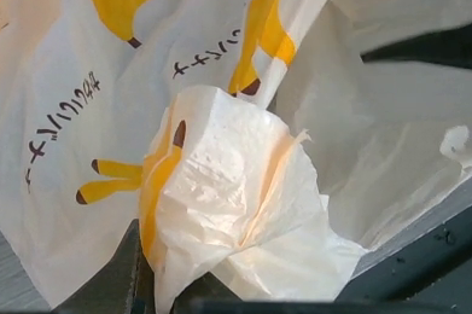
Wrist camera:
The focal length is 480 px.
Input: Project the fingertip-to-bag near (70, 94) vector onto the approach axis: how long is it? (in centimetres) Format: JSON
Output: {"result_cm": 10.2}
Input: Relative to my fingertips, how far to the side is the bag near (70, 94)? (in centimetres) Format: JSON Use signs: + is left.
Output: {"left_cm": 4.4}
